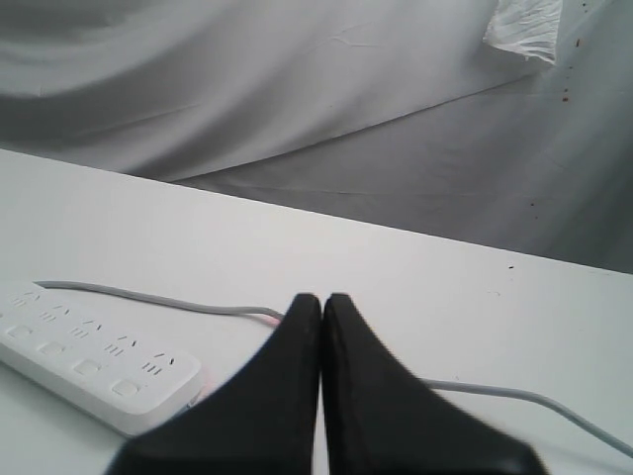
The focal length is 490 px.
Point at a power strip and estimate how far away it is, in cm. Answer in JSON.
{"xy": [122, 376], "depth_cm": 36.9}
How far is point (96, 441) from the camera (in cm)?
34.8
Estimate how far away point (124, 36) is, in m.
1.234
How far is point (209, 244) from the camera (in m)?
0.641
